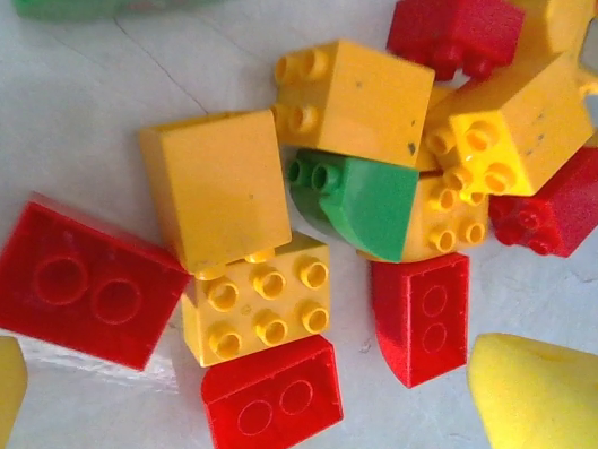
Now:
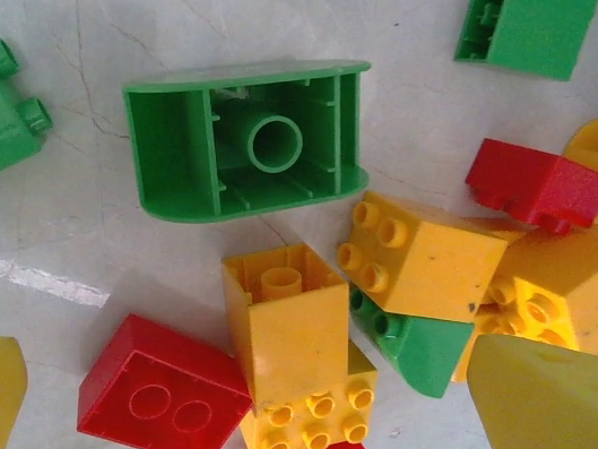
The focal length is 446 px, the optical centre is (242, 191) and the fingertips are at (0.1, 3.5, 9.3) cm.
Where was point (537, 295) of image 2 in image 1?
[474, 123]
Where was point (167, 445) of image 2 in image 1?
[91, 341]
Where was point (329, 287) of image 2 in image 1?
[252, 113]
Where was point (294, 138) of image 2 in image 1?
out of view
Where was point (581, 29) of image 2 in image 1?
out of view
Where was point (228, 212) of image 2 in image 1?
out of view
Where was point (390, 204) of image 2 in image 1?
[308, 48]
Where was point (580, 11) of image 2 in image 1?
out of view
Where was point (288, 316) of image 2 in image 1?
[210, 147]
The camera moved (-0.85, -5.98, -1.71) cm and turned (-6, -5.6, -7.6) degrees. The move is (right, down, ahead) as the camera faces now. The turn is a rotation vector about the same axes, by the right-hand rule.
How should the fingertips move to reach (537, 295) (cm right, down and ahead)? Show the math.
Match in image 1: (474, 123)
Lens distortion: small
With the camera's turn undone = (474, 123) rotated by (6, 5.6, 7.6) degrees = (549, 106)
Disparity in y = 106 - 295 = -189 px
Pixels from centre = 106 - 191 = -85 px
Depth = (focal length * move down - pixels from centre * move ahead) / disparity = (446 * (-5.98) - (-85) * (-1.71)) / (-189) = (-2667.08 - 145.35) / (-189) = -2812.43 / (-189) = 14.9 cm
Right of the camera = (x - centre x) * depth / focal length = (537 - 242) * 14.9 / 446 = 9.9 cm
Down from the camera = (y - centre y) * depth / focal length = (295 - 191) * 14.9 / 446 = 3.5 cm
From the fingertips = (right, down, depth) - fingertips = (9.9, 3.5, 14.9) - (0.1, 3.5, 9.3) = (9.8, 0.0, 5.6) cm
Would the fingertips close on that exact spot? no
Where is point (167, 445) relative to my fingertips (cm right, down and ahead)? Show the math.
Match in image 1: (91, 341)
Lens distortion: small
With the camera's turn undone = (91, 341) rotated by (6, 5.6, 7.6) degrees = (127, 270)
Disparity in y = 270 - 445 = -175 px
Pixels from centre = 270 - 191 = 79 px
Depth = (focal length * move down - pixels from centre * move ahead) / disparity = (446 * (-5.98) - 79 * (-1.71)) / (-175) = (-2667.08 - (-135.09)) / (-175) = -2531.99 / (-175) = 14.5 cm
Right of the camera = (x - centre x) * depth / focal length = (167 - 242) * 14.5 / 446 = -2.4 cm
Down from the camera = (y - centre y) * depth / focal length = (445 - 191) * 14.5 / 446 = 8.3 cm
From the fingertips = (right, down, depth) - fingertips = (-2.4, 8.3, 14.5) - (0.1, 3.5, 9.3) = (-2.5, 4.8, 5.2) cm
Would the fingertips close on that exact spot? no
